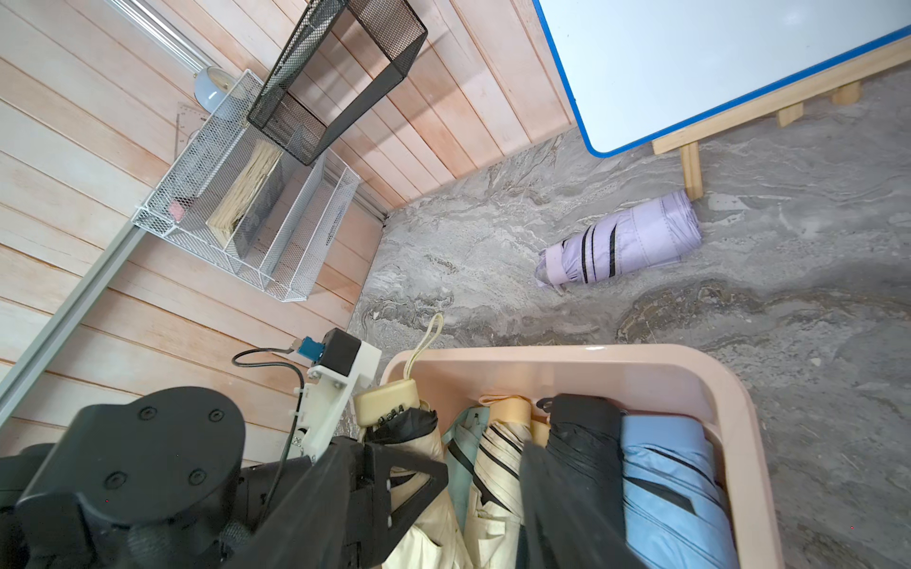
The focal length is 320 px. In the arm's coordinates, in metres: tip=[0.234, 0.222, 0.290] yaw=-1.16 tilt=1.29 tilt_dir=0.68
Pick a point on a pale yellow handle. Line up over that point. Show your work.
Pale yellow handle: pixel (389, 399)
Where the gripper would land: (648, 527)
Error right in the image ≈ -0.117 m
Error up in the image ≈ 0.072 m
Image right, in the arm's axes = (cos(yaw), sin(yaw)) = (cos(-1.16), sin(-1.16)) = (0.399, -0.917)
Image up, in the arm's axes = (-sin(yaw), cos(yaw)) = (0.917, 0.399)
Move = error right × image right + error up × image up = -0.117 × (0.399, -0.917) + 0.072 × (0.917, 0.399) = (0.019, 0.136) m
Target = tip + move = (0.234, 0.222) + (0.019, 0.136) = (0.253, 0.358) m
Distance to move = √(0.019² + 0.136²) = 0.137 m
Lined up to begin with (within 0.02 m)? 0.137 ≥ 0.02, so no
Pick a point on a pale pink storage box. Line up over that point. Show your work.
Pale pink storage box: pixel (738, 394)
Where the gripper would land: (648, 527)
Error right in the image ≈ 0.077 m
Error up in the image ≈ 0.041 m
Image right, in the arm's axes = (cos(yaw), sin(yaw)) = (cos(-1.16), sin(-1.16)) = (0.399, -0.917)
Image up, in the arm's axes = (-sin(yaw), cos(yaw)) = (0.917, 0.399)
Move = error right × image right + error up × image up = 0.077 × (0.399, -0.917) + 0.041 × (0.917, 0.399) = (0.068, -0.054) m
Target = tip + move = (0.234, 0.222) + (0.068, -0.054) = (0.302, 0.168) m
Distance to move = √(0.068² + (-0.054)²) = 0.087 m
Lined up to begin with (within 0.02 m)? 0.087 ≥ 0.02, so no
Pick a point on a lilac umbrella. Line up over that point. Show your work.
Lilac umbrella: pixel (623, 241)
Where the gripper would land: (648, 527)
Error right in the image ≈ 0.059 m, after correcting for the viewing angle (in raw pixels, the point is left of the landing spot)
Error up in the image ≈ 0.239 m
Image right, in the arm's axes = (cos(yaw), sin(yaw)) = (cos(-1.16), sin(-1.16)) = (0.399, -0.917)
Image up, in the arm's axes = (-sin(yaw), cos(yaw)) = (0.917, 0.399)
Move = error right × image right + error up × image up = 0.059 × (0.399, -0.917) + 0.239 × (0.917, 0.399) = (0.243, 0.041) m
Target = tip + move = (0.234, 0.222) + (0.243, 0.041) = (0.477, 0.263) m
Distance to move = √(0.243² + 0.041²) = 0.246 m
Lined up to begin with (within 0.02 m)? 0.246 ≥ 0.02, so no
